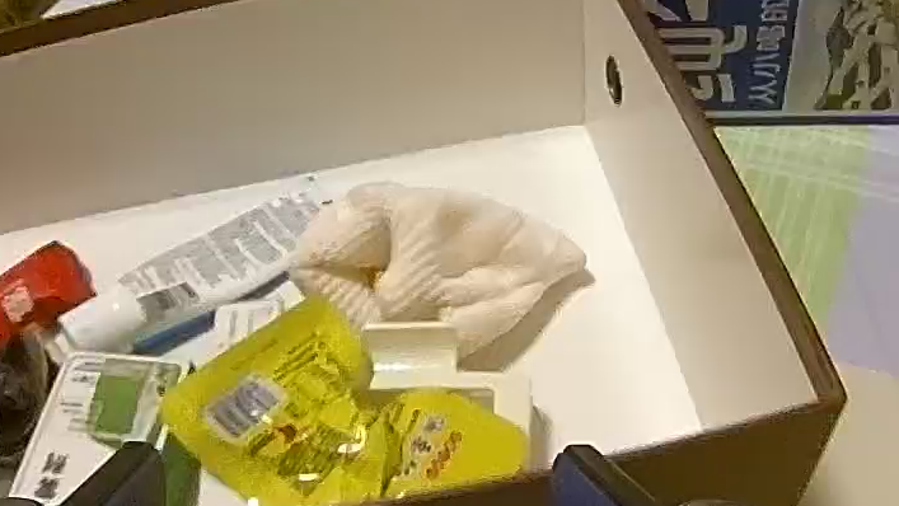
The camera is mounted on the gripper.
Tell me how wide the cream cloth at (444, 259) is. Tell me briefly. Close to 52mm.
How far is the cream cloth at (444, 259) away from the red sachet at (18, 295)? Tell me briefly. About 191mm.
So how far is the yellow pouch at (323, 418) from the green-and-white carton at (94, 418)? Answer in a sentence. My estimate is 94mm.
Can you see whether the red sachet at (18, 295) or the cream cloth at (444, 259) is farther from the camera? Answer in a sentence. The red sachet is the more distant one.
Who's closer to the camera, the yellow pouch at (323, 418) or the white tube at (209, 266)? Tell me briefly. Looks like the yellow pouch.
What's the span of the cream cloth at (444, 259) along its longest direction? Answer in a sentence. That's around 95mm.
